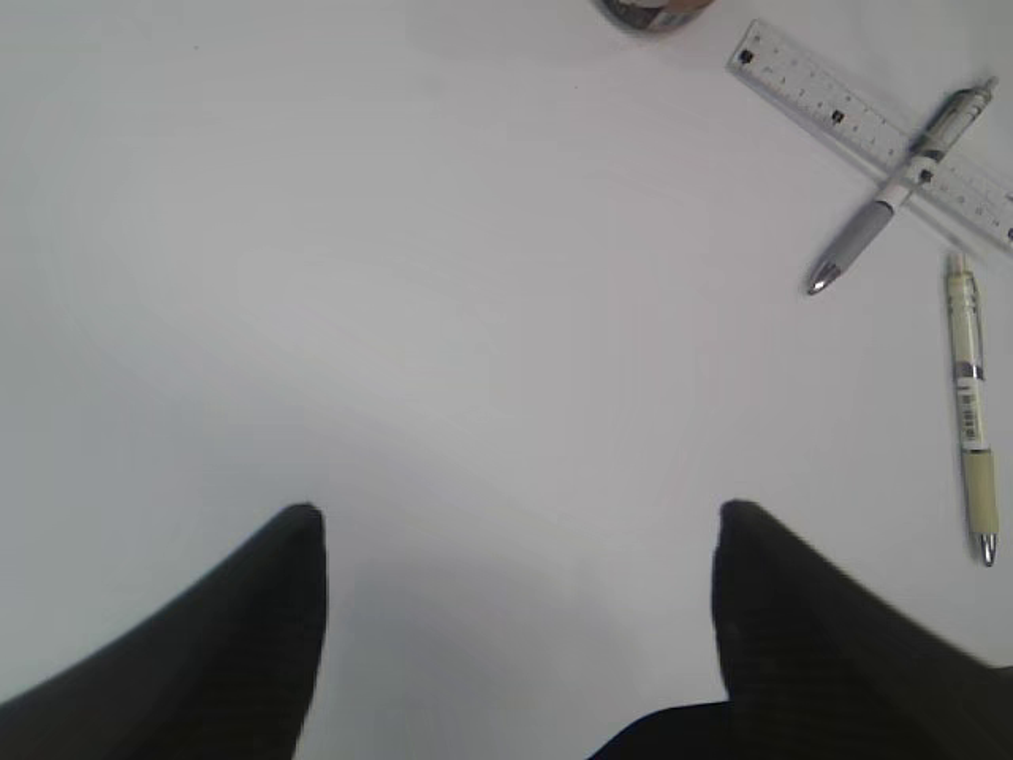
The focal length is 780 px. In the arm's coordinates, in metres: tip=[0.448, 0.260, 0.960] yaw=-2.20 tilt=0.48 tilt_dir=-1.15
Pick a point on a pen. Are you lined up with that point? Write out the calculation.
Pen: pixel (961, 288)
Going straight down, the gripper lands at: (394, 457)
Offset right in the image ≈ 0.255 m
Offset up in the image ≈ 0.074 m
Image right, in the arm's axes = (cos(yaw), sin(yaw)) = (cos(-2.20), sin(-2.20)) = (-0.589, -0.808)
Image up, in the arm's axes = (-sin(yaw), cos(yaw)) = (0.808, -0.589)
Move = offset right × image right + offset up × image up = 0.255 × (-0.589, -0.808) + 0.074 × (0.808, -0.589) = (-0.090, -0.250) m
Goal = tip + move = (0.448, 0.260) + (-0.090, -0.250) = (0.358, 0.010) m
Length of the move = √((-0.090)² + (-0.250)²) = 0.266 m
Lined up (within 0.02 m)? 0.266 ≥ 0.02, so no
